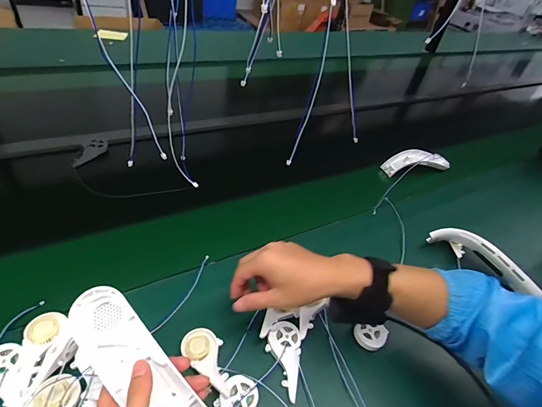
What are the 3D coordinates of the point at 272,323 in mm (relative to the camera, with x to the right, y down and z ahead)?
(1, 164, 447)

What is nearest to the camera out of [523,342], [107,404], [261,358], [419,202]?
[107,404]

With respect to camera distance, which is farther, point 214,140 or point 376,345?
point 214,140

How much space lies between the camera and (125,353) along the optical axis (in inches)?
12.32

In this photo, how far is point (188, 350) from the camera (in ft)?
1.338

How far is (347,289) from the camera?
37.3cm

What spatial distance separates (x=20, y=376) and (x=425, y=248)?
0.651 meters

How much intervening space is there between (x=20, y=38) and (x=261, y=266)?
121.4 cm

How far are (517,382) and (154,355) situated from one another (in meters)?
0.340

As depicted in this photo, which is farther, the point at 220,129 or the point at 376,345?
the point at 220,129

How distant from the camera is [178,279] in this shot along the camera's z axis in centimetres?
48.8

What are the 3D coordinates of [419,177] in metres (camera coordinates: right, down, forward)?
(0.427, -0.076, 0.944)

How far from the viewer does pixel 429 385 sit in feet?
1.510

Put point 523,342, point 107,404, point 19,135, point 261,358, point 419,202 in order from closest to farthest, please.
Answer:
point 107,404 → point 523,342 → point 261,358 → point 419,202 → point 19,135

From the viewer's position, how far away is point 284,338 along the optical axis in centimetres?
43.4

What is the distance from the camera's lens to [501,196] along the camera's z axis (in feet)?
3.190

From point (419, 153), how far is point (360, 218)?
1.048 feet

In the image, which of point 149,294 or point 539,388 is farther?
point 149,294

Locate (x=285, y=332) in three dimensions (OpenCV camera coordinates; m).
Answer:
(0.020, 0.174, 0.439)

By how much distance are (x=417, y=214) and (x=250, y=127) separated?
1.841 feet

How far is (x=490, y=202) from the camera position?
0.993 m

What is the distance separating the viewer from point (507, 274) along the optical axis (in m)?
0.563

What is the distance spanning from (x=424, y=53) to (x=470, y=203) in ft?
3.949
